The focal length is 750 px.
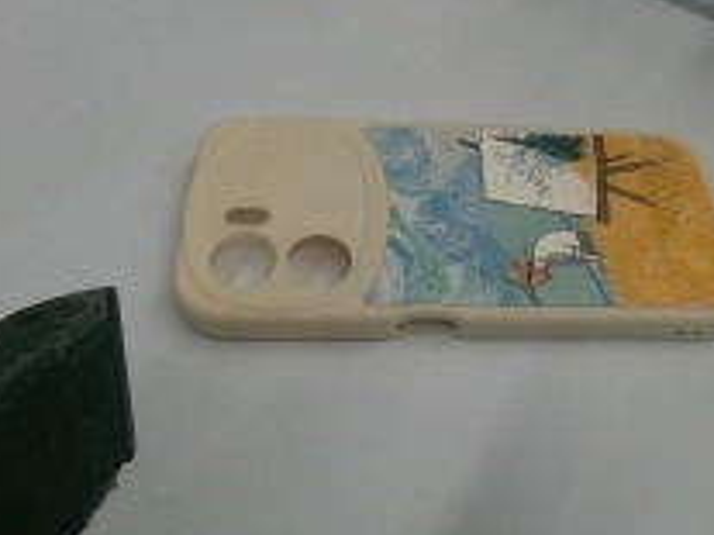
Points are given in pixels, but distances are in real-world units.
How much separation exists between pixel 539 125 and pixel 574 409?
117 millimetres

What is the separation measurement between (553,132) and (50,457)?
0.214m

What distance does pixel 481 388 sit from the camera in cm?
20.7

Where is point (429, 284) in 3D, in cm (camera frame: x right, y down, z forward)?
(2.2, 0.5, 21.7)

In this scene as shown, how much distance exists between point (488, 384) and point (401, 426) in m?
0.027

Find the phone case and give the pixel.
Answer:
[457, 236]

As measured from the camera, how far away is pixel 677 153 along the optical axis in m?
0.251

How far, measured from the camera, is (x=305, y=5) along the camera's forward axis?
31.8 cm

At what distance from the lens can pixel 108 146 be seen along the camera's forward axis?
26.2 cm

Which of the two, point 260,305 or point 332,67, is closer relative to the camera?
point 260,305

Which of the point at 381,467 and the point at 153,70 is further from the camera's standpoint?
the point at 153,70

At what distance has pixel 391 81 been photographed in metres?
0.289

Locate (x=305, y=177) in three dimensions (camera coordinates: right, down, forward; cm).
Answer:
(-1.6, -2.9, 24.3)

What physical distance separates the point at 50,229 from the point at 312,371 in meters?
0.096

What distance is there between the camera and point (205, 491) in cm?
18.9

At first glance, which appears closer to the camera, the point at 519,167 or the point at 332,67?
the point at 519,167

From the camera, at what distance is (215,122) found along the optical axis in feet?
0.848

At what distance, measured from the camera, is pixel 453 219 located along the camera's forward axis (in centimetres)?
23.0
